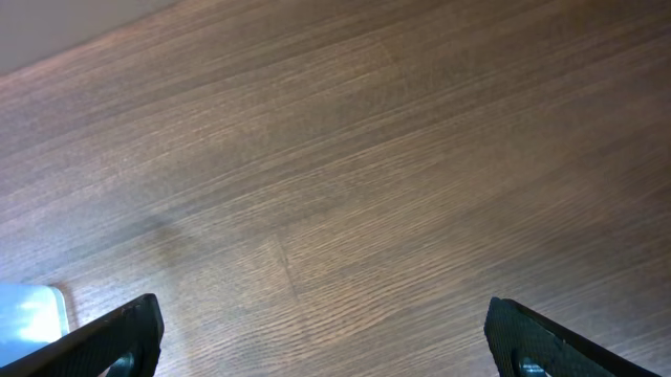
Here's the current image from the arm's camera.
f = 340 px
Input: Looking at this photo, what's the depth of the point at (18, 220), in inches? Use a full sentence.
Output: From where the picture was taken, the point at (18, 220) is about 12.5 in away.
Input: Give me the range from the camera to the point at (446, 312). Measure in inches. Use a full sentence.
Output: In this image, the depth of the point at (446, 312) is roughly 10.7 in.
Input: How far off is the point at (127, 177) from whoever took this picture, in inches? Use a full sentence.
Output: The distance between the lens and the point at (127, 177) is 12.7 in.
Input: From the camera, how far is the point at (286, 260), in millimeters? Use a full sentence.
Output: The camera sees the point at (286, 260) at a depth of 291 mm.
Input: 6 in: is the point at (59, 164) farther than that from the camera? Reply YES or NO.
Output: YES
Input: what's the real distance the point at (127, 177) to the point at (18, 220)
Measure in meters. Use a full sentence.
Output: The Euclidean distance from the point at (127, 177) to the point at (18, 220) measures 0.108 m.
